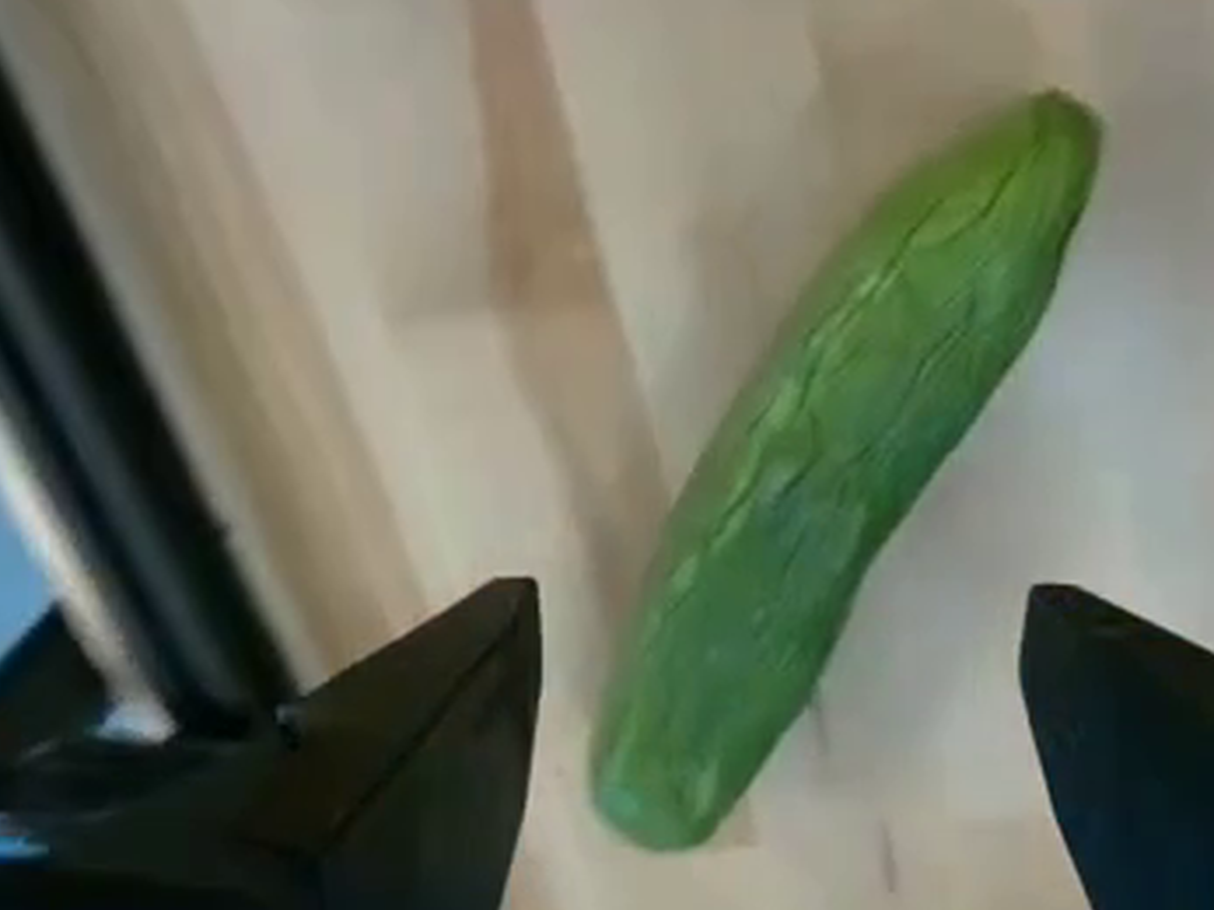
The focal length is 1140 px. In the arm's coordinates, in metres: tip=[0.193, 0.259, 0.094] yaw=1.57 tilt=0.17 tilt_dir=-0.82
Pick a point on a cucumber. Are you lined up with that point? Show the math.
Cucumber: at (841, 456)
Spot straight below the gripper: (825, 365)
Offset right in the image ≈ 0.003 m
Offset up in the image ≈ -0.015 m
Image right, in the arm's axes = (cos(yaw), sin(yaw)) = (cos(1.57), sin(1.57)) = (0.001, 1.000)
Image up, in the arm's axes = (-sin(yaw), cos(yaw)) = (-1.000, 0.001)
Move = offset right * image right + offset up * image up = 0.003 * (0.001, 1.000) + (-0.015) * (-1.000, 0.001) = (0.015, 0.003) m
Target = tip + move = (0.193, 0.259) + (0.015, 0.003) = (0.208, 0.262) m
Length of the move = sqrt(0.015^2 + 0.003^2) = 0.015 m
Lined up (within 0.02 m)? 0.015 < 0.02, so yes
